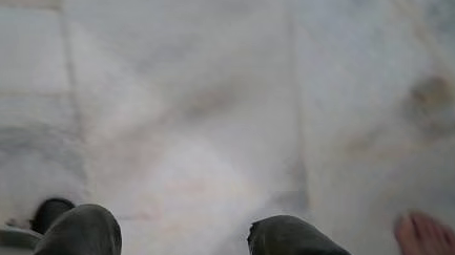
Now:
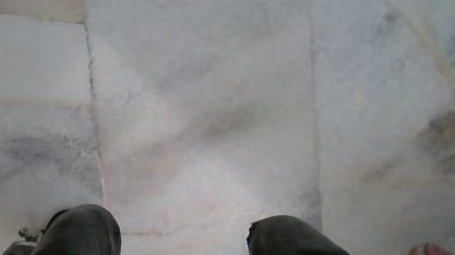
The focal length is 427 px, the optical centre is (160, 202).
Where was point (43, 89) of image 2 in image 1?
[21, 78]
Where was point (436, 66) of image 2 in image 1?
[414, 34]
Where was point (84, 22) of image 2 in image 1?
[59, 8]
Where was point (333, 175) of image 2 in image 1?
[317, 149]
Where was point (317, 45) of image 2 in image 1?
[295, 19]
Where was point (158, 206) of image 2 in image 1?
[144, 189]
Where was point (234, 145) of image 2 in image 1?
[217, 124]
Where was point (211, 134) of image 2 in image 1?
[194, 114]
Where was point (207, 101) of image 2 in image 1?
[187, 81]
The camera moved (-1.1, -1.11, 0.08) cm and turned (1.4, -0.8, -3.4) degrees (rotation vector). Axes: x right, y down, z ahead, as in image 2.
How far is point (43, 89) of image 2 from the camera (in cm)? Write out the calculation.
Same point in image 1: (21, 78)
Lens distortion: small
Without the rotation = (21, 78) rotated by (-1.4, 0.8, 3.4) degrees = (36, 82)
Disparity in x = 36 - 43 = -7 px, too small to triangulate
Depth ≈ 61.9 cm
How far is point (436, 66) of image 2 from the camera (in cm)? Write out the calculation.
Same point in image 1: (414, 34)
Lens distortion: small
Without the rotation = (414, 34) rotated by (-1.4, 0.8, 3.4) degrees = (429, 60)
Disparity in x = 429 - 436 = -7 px, too small to triangulate
Depth ≈ 65.2 cm
